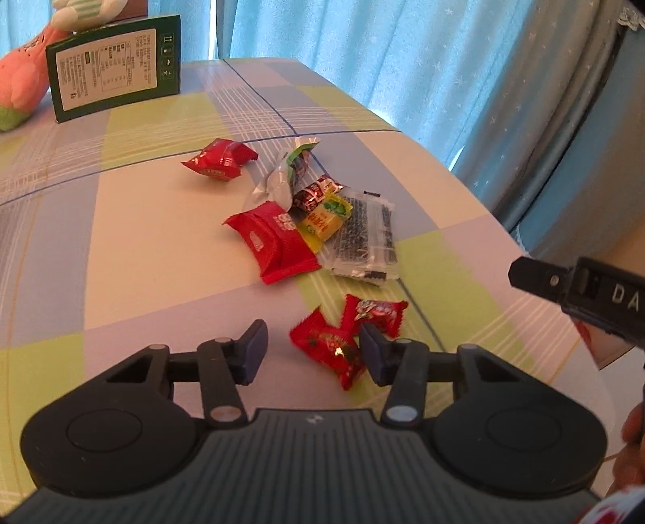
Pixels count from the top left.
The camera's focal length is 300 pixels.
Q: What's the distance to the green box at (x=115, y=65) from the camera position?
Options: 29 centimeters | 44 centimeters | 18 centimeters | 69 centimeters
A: 29 centimeters
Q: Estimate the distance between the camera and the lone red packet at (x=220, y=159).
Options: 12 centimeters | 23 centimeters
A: 23 centimeters
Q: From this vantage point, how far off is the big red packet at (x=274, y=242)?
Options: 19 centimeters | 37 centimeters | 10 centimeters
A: 19 centimeters
